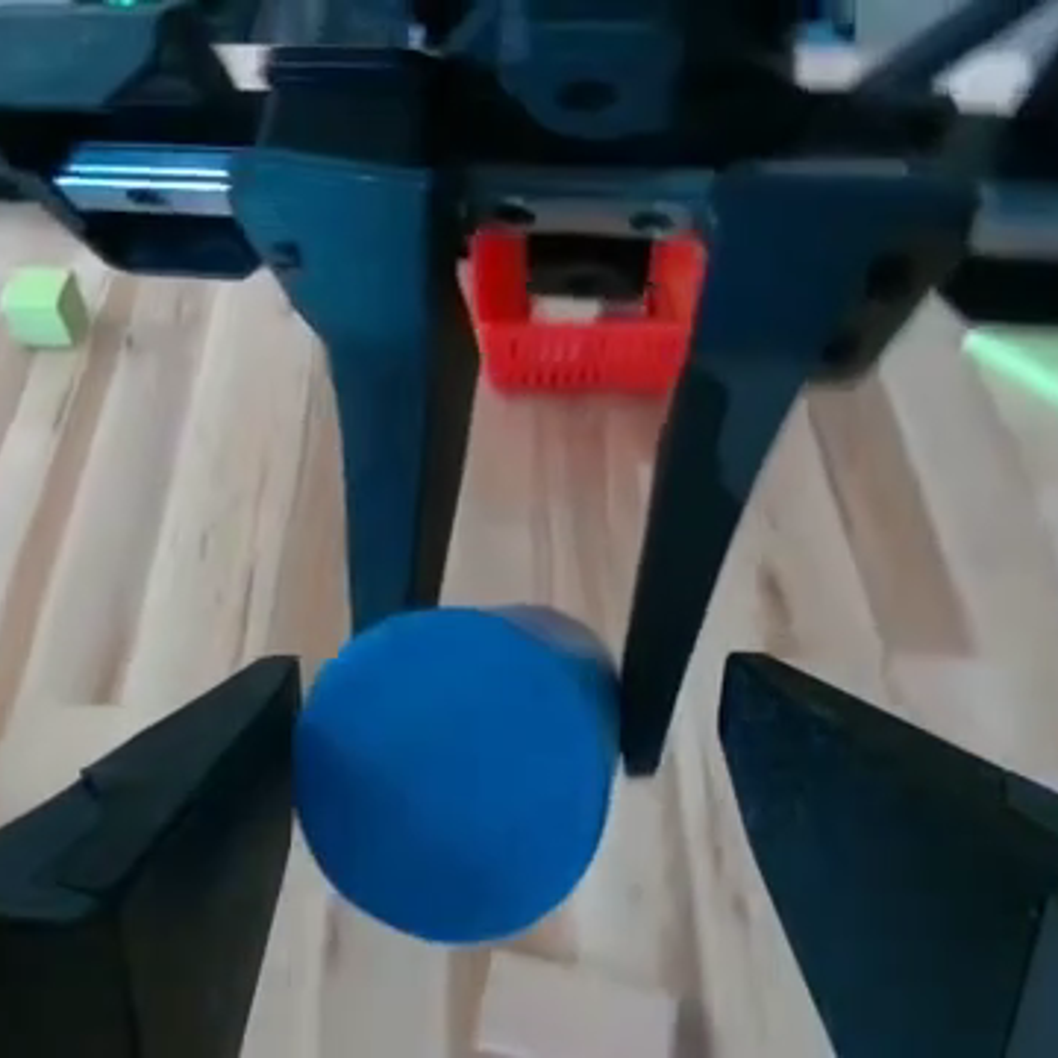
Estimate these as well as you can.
In the photo, is the round-faced blue block at (454,733) further right or further left than the lime green block at (42,307)? Answer: right
The lime green block at (42,307) is the target. Does the round-faced blue block at (454,733) need to go farther from the camera or closer to it to reach it? Answer with one word. Answer: farther
Estimate the width of the round-faced blue block at (454,733): is it above 4.7 centimetres? (Y/N) Answer: N
Considering the gripper fingers open to 9 centimetres, is the lime green block at (42,307) too wide to fit between them? (Y/N) Answer: N
In the picture, does the path from the round-faced blue block at (454,733) to the lime green block at (42,307) go down or up? Answer: up
